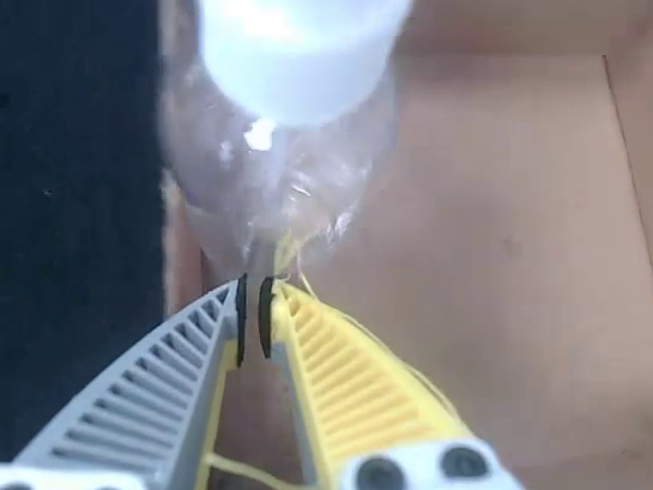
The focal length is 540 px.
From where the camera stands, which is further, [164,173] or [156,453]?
[164,173]

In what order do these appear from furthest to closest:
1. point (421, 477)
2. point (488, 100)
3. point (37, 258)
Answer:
point (488, 100), point (37, 258), point (421, 477)

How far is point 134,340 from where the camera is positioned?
6.30 inches

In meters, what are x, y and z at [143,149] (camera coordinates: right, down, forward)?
(-0.059, -0.031, 0.173)

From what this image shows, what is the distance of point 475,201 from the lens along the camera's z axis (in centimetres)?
18.9

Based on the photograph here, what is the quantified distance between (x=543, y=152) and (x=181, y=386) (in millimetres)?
154

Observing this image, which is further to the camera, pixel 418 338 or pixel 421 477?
pixel 418 338

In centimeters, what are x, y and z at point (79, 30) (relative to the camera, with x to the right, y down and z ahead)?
(-8.4, -7.3, 17.9)

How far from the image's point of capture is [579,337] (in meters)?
0.182

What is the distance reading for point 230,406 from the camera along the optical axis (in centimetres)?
16.2

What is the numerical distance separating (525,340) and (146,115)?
0.469ft

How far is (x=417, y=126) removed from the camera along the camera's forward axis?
7.58 inches

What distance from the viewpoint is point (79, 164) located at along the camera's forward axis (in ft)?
0.554

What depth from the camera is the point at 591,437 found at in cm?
17.5

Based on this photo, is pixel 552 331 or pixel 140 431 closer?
pixel 140 431

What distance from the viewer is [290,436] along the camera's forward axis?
0.535 feet

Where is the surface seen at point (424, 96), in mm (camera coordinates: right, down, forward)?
(35, -53, 195)

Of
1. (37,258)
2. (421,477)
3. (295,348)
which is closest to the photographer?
(421,477)

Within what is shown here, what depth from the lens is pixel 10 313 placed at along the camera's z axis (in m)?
0.156

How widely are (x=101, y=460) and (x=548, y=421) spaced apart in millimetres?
139

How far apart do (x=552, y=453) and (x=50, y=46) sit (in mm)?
206

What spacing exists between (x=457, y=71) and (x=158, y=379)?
0.506 feet

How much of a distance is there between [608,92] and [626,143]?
0.067 feet
